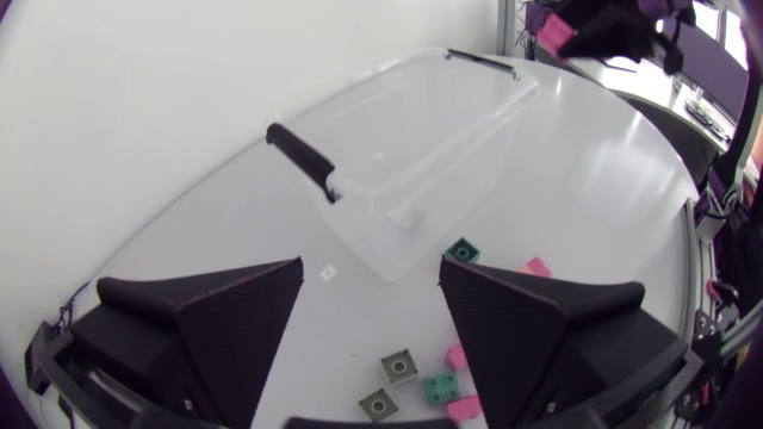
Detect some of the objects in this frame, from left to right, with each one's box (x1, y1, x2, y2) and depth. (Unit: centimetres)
- clear plastic bin: [266, 49, 536, 281]; 38.5 cm
- teal toy brick: [423, 372, 460, 406]; 19.9 cm
- teal toy brick: [445, 238, 480, 263]; 30.2 cm

